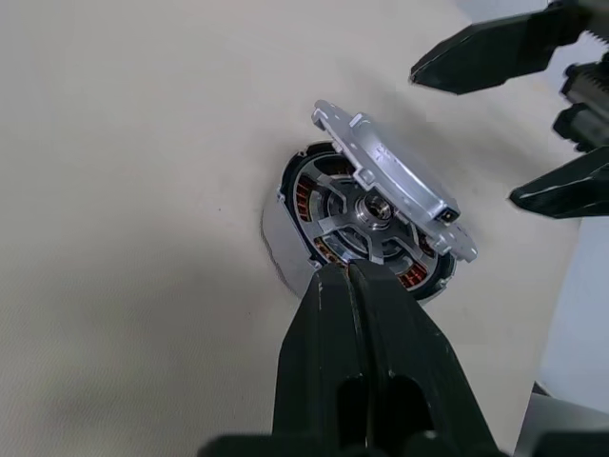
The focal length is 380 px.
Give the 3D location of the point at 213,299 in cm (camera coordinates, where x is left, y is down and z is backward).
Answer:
(3.4, 2.5, -13.7)

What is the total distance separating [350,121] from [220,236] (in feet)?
0.222

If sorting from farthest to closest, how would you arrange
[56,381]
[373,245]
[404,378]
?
[373,245] > [56,381] > [404,378]

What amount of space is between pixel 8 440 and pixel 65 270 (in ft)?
0.153

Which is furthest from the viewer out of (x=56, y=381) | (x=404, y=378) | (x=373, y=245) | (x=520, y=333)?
(x=520, y=333)

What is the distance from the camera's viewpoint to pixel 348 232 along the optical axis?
152 mm

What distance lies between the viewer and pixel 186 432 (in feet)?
0.364

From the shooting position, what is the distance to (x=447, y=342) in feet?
0.224

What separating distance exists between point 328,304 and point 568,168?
0.099 meters

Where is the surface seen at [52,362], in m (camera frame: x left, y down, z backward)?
(0.072, 0.037, -0.105)

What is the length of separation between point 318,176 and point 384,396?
0.111 m

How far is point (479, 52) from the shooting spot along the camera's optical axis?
159 mm

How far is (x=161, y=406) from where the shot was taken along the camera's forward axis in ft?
0.366

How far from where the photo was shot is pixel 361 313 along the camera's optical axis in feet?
0.240

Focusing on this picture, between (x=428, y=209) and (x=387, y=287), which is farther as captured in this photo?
(x=428, y=209)

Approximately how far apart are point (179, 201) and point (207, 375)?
6.8cm

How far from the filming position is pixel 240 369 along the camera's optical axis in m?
0.128

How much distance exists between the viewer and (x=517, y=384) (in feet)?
0.593

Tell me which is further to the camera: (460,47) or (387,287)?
(460,47)

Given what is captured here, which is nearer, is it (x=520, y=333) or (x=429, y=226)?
(x=429, y=226)

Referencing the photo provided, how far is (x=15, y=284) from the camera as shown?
10.9 centimetres

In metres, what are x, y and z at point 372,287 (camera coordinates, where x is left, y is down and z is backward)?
(-0.014, 0.012, -0.077)

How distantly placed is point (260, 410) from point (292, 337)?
67 millimetres
